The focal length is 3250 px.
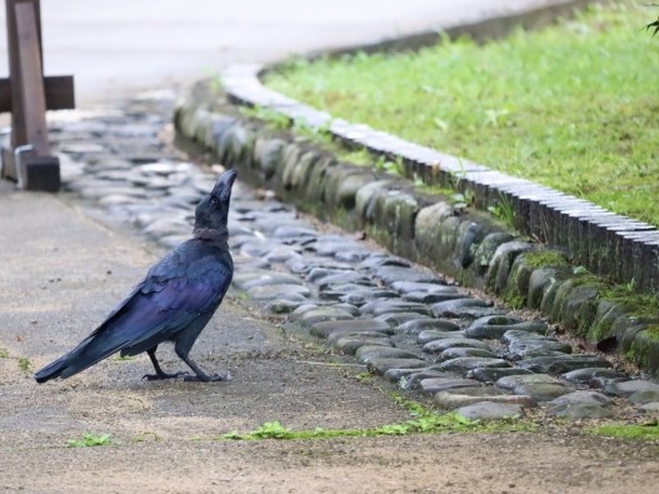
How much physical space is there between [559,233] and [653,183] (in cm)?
137

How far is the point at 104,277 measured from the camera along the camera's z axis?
16030 millimetres

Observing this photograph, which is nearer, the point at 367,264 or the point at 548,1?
the point at 367,264

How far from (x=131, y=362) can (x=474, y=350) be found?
1427 millimetres

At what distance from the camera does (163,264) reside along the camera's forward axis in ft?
40.8

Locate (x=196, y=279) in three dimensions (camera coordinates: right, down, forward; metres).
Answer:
(-0.50, 0.12, 12.31)

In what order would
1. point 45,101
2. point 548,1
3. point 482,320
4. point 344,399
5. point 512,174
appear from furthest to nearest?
point 548,1 → point 45,101 → point 512,174 → point 482,320 → point 344,399

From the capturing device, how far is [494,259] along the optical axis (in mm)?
14798

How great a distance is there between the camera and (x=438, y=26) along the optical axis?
29671 mm

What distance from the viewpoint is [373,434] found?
34.5 ft

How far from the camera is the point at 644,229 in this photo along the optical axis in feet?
43.6

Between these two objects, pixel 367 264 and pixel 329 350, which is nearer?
pixel 329 350

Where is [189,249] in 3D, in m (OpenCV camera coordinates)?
(-0.54, 0.01, 12.57)

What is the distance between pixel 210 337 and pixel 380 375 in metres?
1.69

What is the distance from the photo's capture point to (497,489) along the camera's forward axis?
9244mm

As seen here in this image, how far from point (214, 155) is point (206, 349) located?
29.6 ft

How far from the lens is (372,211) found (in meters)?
17.6

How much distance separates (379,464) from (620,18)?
1713cm

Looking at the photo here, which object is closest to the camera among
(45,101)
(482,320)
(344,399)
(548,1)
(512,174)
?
(344,399)

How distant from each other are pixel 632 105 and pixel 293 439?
29.8 ft

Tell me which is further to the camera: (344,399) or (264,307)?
(264,307)

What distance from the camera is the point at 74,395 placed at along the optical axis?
11882 millimetres

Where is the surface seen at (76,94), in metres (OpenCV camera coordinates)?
(-2.15, -1.30, 27.67)
